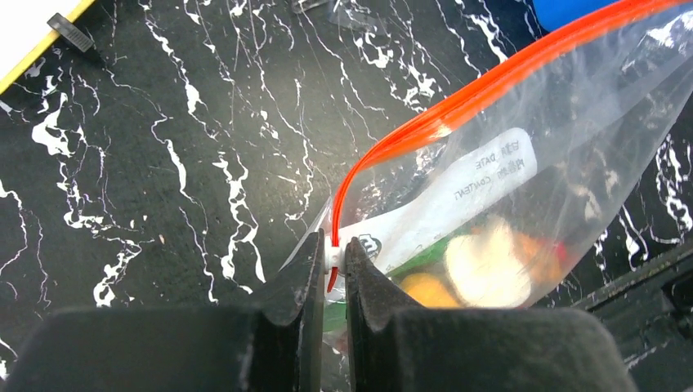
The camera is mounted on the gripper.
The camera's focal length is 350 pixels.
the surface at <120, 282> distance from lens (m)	0.303
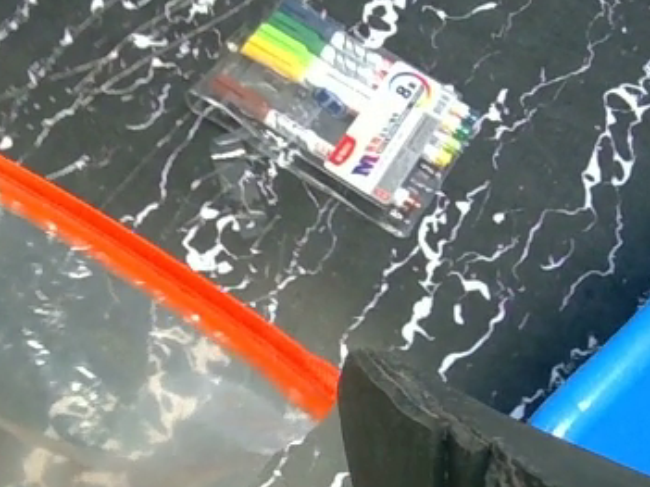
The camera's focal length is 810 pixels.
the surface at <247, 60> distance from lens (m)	0.482
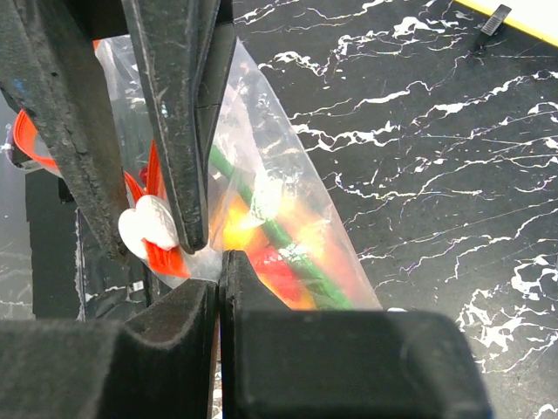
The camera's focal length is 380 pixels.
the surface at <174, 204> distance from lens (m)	0.094
